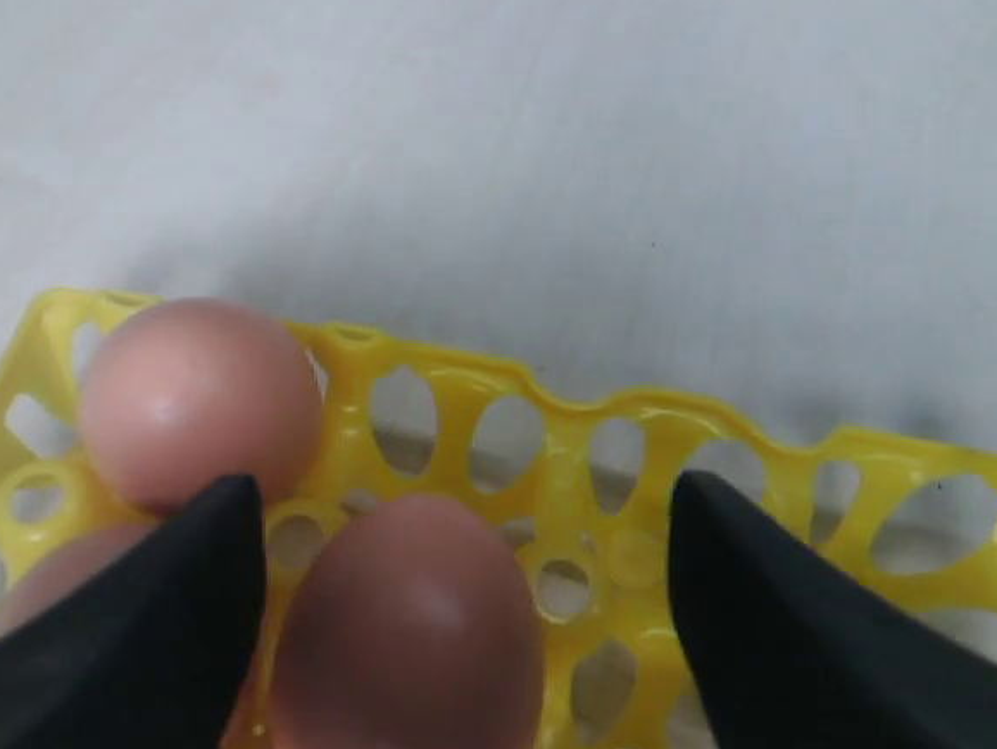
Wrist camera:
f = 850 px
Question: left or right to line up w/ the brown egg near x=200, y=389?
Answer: left

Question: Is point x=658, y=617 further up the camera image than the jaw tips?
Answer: no

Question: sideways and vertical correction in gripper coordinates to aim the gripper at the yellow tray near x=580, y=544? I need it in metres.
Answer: right by 0.024 m; down by 0.035 m

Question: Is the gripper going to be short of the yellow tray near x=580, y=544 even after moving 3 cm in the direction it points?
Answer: yes

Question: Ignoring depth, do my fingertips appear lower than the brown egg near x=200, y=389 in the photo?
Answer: yes

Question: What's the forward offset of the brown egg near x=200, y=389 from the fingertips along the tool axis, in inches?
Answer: 1.2 in

